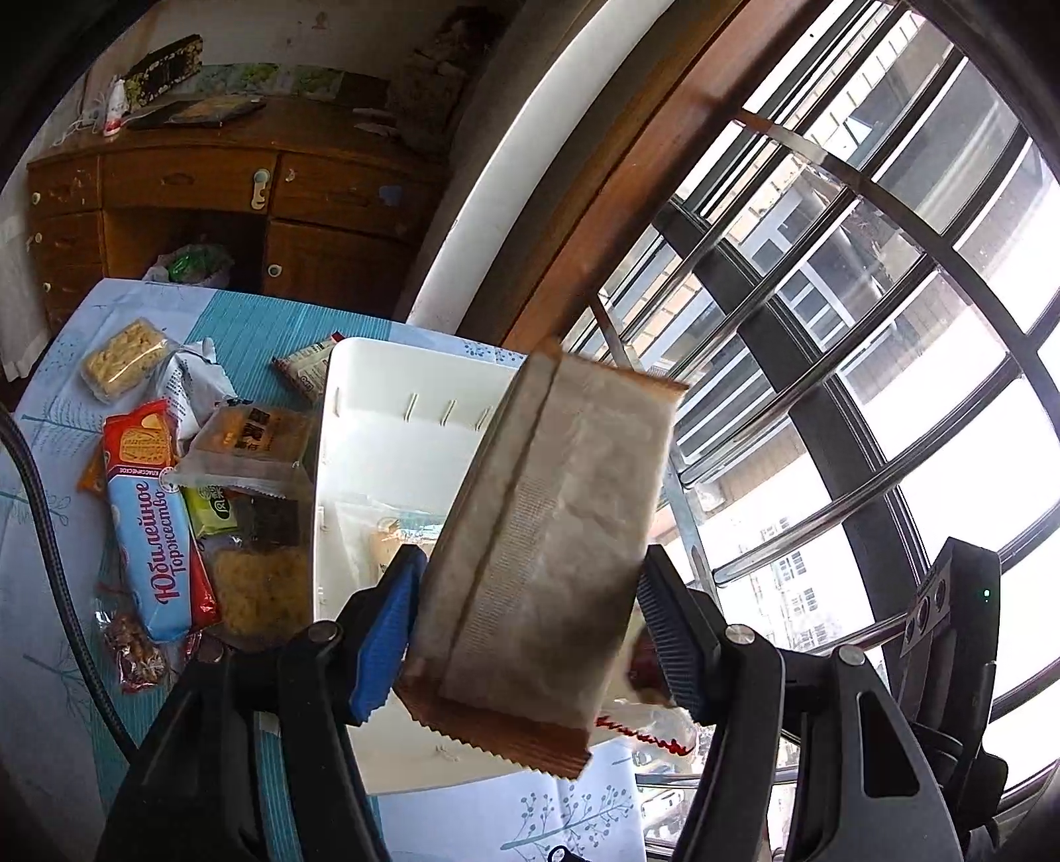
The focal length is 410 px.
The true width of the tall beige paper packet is 5.4cm.
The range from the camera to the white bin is 36.8cm.
